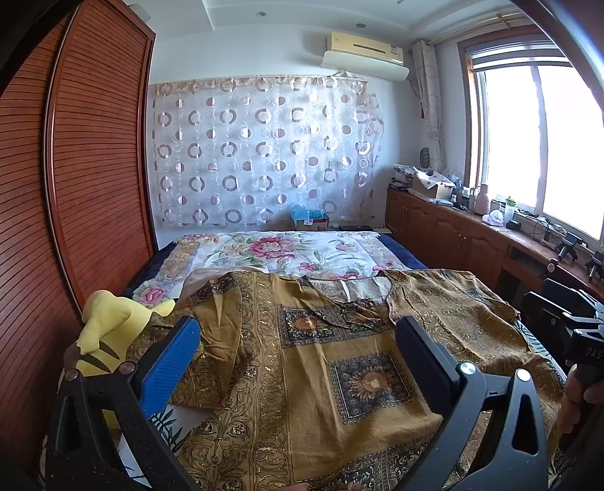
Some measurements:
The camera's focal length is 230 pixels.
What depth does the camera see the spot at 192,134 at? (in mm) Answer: 1707 mm
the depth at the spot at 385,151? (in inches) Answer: 79.5 in
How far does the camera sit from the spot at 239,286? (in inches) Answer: 14.5 in
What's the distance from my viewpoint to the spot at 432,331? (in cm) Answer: 32.1 cm
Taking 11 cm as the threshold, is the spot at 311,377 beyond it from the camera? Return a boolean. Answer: true
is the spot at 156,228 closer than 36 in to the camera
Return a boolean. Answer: false
